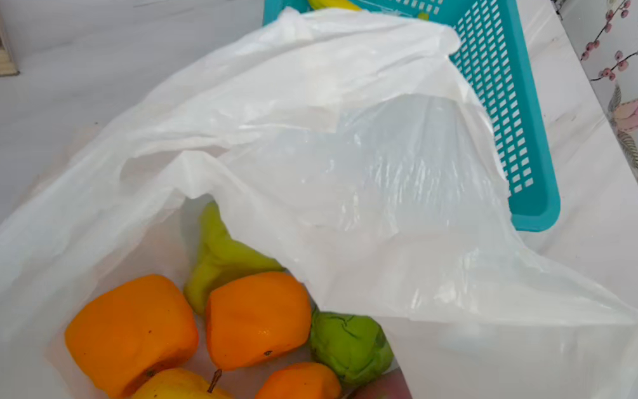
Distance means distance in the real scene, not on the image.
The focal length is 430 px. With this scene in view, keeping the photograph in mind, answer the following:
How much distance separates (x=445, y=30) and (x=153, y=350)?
9.56 inches

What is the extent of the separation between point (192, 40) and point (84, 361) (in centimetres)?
29.4

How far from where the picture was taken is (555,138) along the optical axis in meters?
0.53

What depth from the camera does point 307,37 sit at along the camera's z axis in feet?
0.58

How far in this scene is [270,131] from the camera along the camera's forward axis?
0.561 ft

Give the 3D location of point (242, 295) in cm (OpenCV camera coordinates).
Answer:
(-4.7, 6.0, 30.6)

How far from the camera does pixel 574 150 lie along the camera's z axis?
1.727 feet

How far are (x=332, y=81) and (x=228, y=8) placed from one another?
36.3 cm

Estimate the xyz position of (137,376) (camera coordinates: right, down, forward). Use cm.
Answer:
(-10.6, 10.1, 29.0)

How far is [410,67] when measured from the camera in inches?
6.92

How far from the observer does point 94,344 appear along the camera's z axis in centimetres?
28.5

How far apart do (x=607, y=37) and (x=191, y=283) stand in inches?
27.95

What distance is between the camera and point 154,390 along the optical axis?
0.28 meters

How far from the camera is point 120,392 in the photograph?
0.29 meters

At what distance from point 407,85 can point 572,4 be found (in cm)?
71.9

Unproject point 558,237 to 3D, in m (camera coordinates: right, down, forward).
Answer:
(0.286, 0.042, 0.463)

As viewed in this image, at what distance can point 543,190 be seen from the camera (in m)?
0.35
